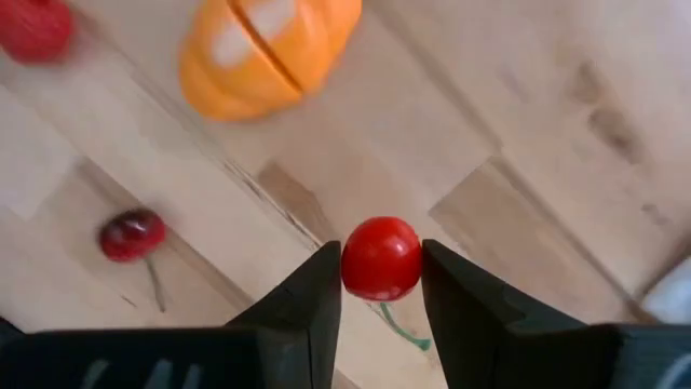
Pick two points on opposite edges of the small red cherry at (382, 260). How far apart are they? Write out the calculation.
Physical span ~ 2.5 cm
Edges: (382, 216), (382, 302)
Apparent span = 302 - 216 = 86 px
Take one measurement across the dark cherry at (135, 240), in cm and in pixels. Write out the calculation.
Physical span ~ 1.9 cm
Edges: (118, 215), (145, 255)
Apparent span = sqrt((145 - 118)**2 + (255 - 215)**2) = 48 px
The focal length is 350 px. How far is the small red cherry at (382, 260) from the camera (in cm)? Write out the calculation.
Depth = focal length * physical span / apparent span = 350 * 2.5 / 86 = 10.2 cm
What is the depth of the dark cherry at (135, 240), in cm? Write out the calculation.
Depth = focal length * physical span / apparent span = 350 * 1.9 / 48 = 13.9 cm
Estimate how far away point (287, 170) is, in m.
0.15
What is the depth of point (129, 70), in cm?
13.7
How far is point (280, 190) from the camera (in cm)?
15.1
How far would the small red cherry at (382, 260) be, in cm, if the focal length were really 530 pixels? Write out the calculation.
Depth = focal length * physical span / apparent span = 530 * 2.5 / 86 = 15.4 cm
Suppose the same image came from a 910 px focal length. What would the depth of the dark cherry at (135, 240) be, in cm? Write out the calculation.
Depth = focal length * physical span / apparent span = 910 * 1.9 / 48 = 36.0 cm
